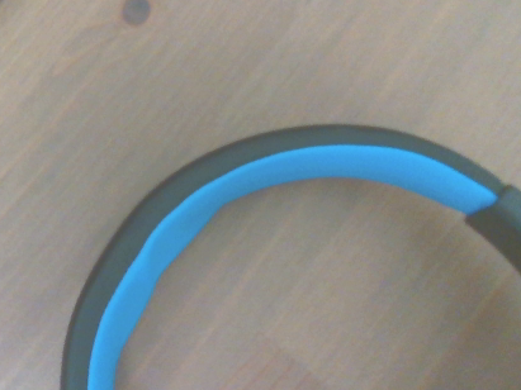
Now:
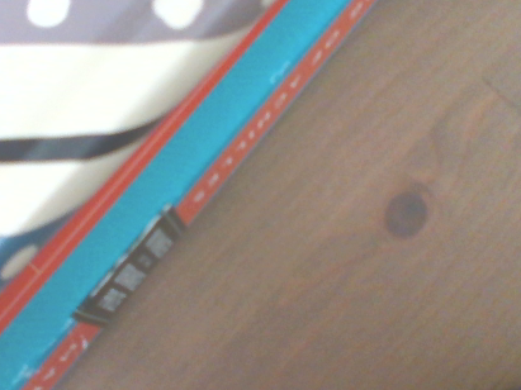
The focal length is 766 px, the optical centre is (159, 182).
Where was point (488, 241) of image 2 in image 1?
[191, 24]
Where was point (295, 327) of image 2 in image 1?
[66, 89]
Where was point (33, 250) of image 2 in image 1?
out of view
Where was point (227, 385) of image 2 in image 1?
[21, 130]
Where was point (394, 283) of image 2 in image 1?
[131, 55]
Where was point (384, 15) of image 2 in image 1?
out of view
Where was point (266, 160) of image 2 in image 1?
out of view
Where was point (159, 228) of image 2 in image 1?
out of view
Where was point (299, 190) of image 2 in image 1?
out of view
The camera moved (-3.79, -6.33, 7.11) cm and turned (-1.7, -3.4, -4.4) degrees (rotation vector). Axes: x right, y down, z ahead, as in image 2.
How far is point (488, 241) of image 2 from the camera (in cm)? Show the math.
Same point in image 1: (191, 24)
Lens distortion: small
With the camera's turn undone = (191, 24) rotated by (1.7, 3.4, 4.4) degrees = (250, 4)
Parallax in x = 250 - 488 = -238 px
Pixels from centre = 250 - 159 = 91 px
Depth = (focal length · move right - pixels from centre · move ahead) / parallax = (766 · (-3.79) - 91 · 7.11) / (-238) = (-2903.14 - 647.01) / (-238) = -3550.15 / (-238) = 14.9 cm
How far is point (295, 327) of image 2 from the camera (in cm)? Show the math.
Same point in image 1: (66, 89)
Lens distortion: small
With the camera's turn undone = (66, 89) rotated by (1.7, 3.4, 4.4) degrees = (120, 61)
Parallax in y = 61 - 327 = -266 px
Pixels from centre = 61 - 182 = -121 px
Depth = (focal length · move down - pixels from centre · move ahead) / parallax = (766 · (-6.33) - (-121) · 7.11) / (-266) = (-4848.78 - (-860.31)) / (-266) = -3988.47 / (-266) = 15.0 cm
